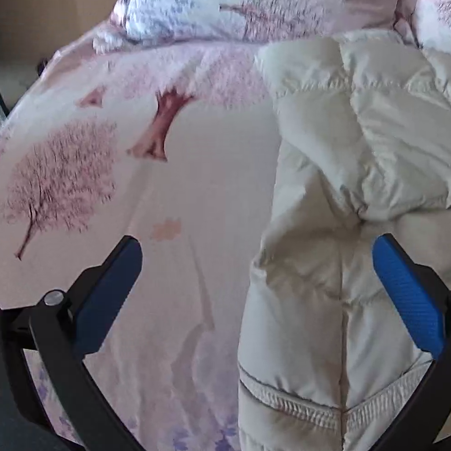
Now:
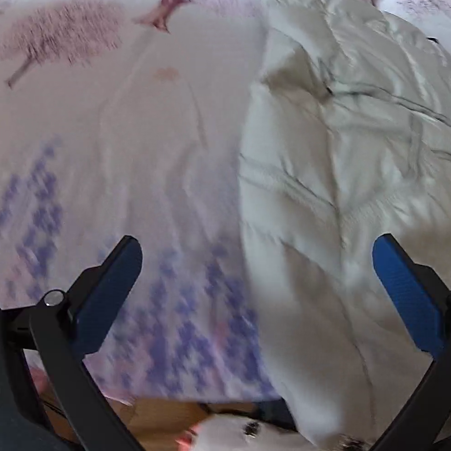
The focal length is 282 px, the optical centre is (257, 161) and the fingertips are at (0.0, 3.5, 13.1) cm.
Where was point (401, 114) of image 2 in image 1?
out of view
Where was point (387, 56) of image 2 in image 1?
[434, 140]
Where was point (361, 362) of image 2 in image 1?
out of view
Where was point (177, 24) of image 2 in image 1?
[178, 139]
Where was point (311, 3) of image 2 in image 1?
[330, 80]
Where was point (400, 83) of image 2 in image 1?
out of view
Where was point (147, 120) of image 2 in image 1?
[149, 302]
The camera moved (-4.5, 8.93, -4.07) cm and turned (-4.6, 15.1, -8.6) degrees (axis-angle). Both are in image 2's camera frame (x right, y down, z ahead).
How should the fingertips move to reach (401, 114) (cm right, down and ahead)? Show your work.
In image 1: out of view, so can't triangulate
Depth ≈ 20.6 cm
Right of the camera ≈ 11.7 cm
Down from the camera ≈ -3.8 cm
From the fingertips = (right, down, depth) − fingertips = (11.7, -3.8, 20.6) − (0.0, 3.5, 13.1) = (11.7, -7.3, 7.5) cm
Between the fingers? no
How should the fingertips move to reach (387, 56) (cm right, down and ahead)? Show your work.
In image 1: (434, 140)
Lens distortion: too large to triangulate
Depth ≈ 24.5 cm
Right of the camera ≈ 12.8 cm
Down from the camera ≈ -10.5 cm
From the fingertips = (right, down, depth) − fingertips = (12.8, -10.5, 24.5) − (0.0, 3.5, 13.1) = (12.8, -14.0, 11.4) cm
Between the fingers? no
